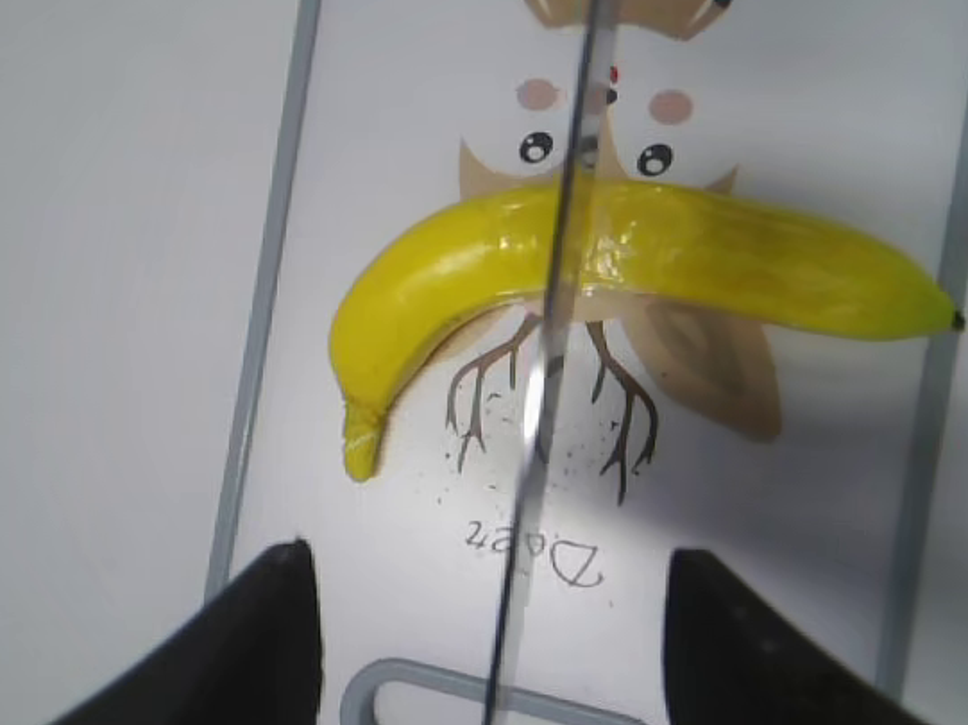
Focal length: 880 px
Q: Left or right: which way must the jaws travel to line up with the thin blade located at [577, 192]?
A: right
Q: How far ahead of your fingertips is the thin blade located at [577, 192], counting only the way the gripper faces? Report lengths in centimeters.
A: 14.7
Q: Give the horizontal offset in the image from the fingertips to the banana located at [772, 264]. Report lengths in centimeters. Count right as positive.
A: +7.7
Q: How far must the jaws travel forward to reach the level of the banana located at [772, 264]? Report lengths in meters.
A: 0.129
